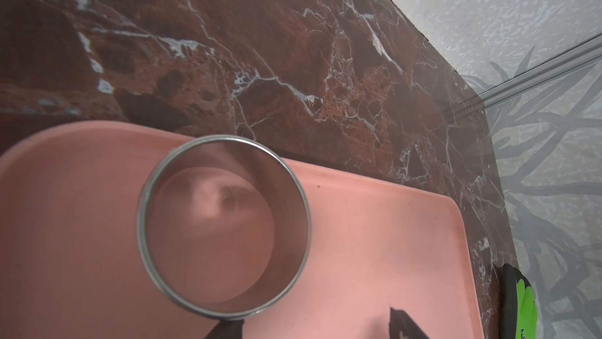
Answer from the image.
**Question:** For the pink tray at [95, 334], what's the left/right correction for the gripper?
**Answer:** Around 8.5 centimeters left.

